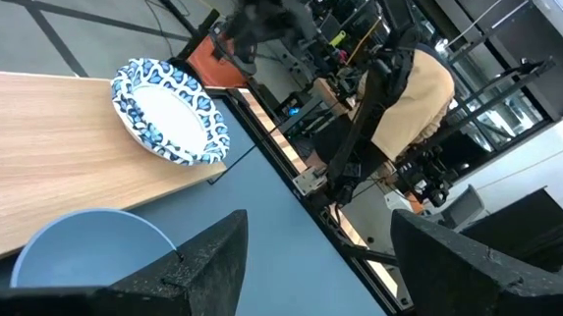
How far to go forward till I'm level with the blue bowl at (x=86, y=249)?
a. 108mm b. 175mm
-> b
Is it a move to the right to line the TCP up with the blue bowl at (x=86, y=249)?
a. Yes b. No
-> b
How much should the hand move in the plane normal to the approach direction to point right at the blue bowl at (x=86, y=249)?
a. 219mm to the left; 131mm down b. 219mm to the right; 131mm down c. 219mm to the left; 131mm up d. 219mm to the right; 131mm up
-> a
